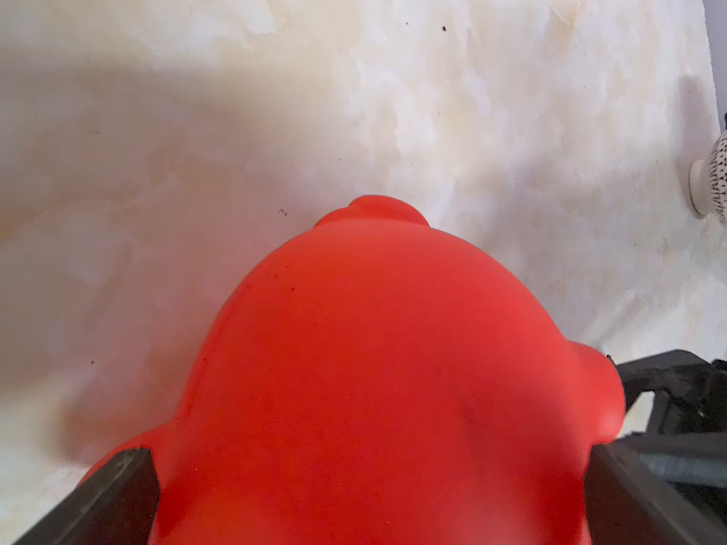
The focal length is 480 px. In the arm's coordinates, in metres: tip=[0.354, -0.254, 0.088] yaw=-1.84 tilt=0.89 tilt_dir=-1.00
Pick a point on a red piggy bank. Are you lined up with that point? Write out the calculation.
Red piggy bank: at (371, 449)
Going straight down, the gripper lands at: (364, 479)
Error right in the picture ≈ -0.008 m
Error up in the picture ≈ 0.009 m
Picture right, in the arm's axes = (cos(yaw), sin(yaw)) = (cos(-1.84), sin(-1.84)) = (-0.266, -0.964)
Picture up, in the arm's axes = (-sin(yaw), cos(yaw)) = (0.964, -0.266)
Move = error right × picture right + error up × picture up = -0.008 × (-0.266, -0.964) + 0.009 × (0.964, -0.266) = (0.011, 0.005) m
New position = tip + move = (0.354, -0.254) + (0.011, 0.005) = (0.365, -0.249) m
Length of the move = √(0.011² + 0.005²) = 0.012 m
Lined up (within 0.02 m)? 0.012 < 0.02, so yes
